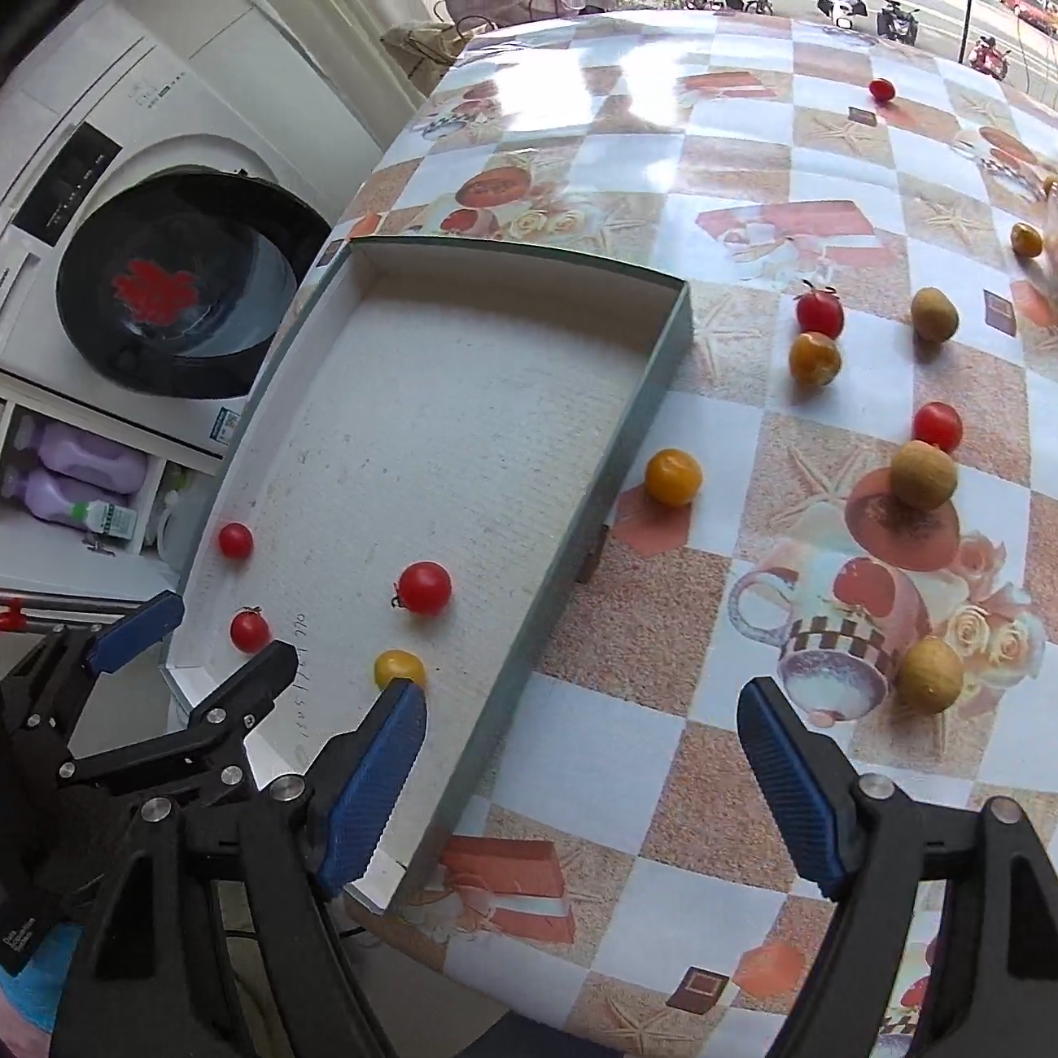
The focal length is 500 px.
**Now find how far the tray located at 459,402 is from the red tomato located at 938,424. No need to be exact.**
~21 cm.

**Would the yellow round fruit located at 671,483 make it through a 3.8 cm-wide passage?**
Yes.

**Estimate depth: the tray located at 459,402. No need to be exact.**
~22 cm.

